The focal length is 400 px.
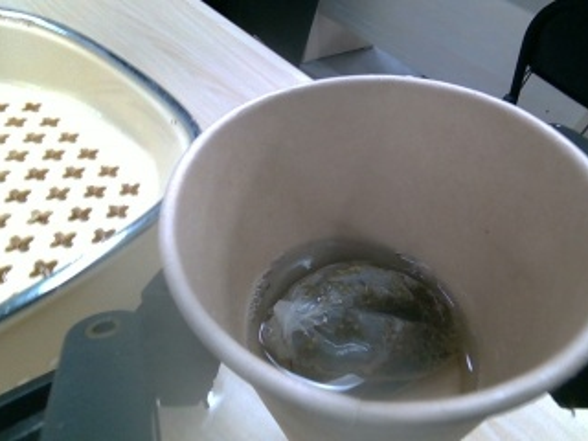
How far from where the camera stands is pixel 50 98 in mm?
173

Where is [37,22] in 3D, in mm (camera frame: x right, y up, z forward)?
(-102, 79, 167)

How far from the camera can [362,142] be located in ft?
0.339

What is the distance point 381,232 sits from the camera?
13.0 centimetres

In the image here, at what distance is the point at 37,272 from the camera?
0.395 ft

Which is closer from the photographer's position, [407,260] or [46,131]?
[407,260]

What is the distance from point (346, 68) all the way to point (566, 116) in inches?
42.19

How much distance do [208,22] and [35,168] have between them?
1.372ft

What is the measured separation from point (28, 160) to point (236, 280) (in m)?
0.102

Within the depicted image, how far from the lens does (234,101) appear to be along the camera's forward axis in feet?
1.276

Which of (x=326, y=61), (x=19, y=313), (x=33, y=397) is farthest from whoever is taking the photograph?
(x=326, y=61)

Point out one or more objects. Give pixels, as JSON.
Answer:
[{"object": "greenish-brown tea bag", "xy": [361, 318]}, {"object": "beige paper cup", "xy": [397, 228]}]

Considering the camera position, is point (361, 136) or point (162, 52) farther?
point (162, 52)

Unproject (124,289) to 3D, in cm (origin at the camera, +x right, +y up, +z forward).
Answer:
(-4.4, -1.8, 10.8)

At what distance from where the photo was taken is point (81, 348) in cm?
6.3

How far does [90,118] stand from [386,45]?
5.397 feet

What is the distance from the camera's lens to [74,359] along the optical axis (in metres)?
0.061

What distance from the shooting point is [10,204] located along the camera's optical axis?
13.5cm
